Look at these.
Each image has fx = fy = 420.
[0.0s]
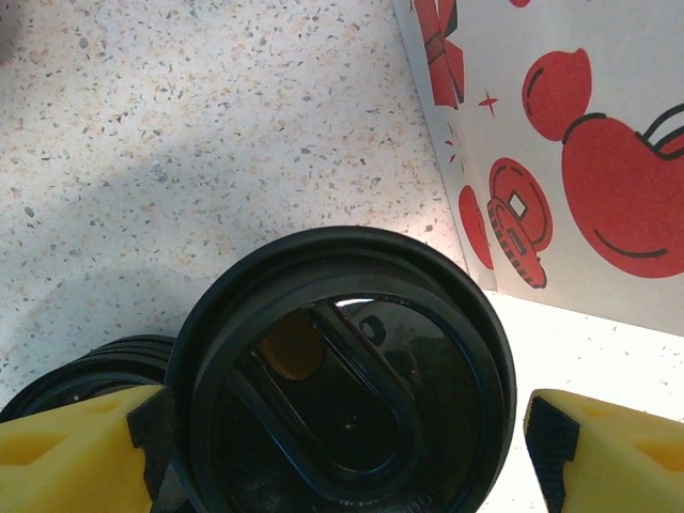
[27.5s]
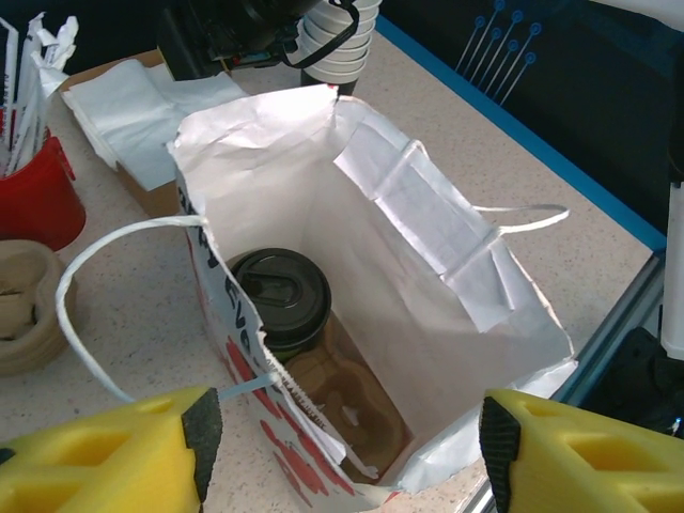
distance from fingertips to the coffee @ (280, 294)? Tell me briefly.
Distance is 24.3 cm.
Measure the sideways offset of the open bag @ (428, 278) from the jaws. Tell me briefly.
Maybe 5.1 cm to the right.
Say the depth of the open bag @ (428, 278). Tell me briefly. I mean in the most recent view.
27.0 cm from the camera.
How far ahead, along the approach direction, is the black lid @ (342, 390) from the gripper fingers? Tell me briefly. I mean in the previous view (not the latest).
Roughly 1.4 cm ahead of the tips.
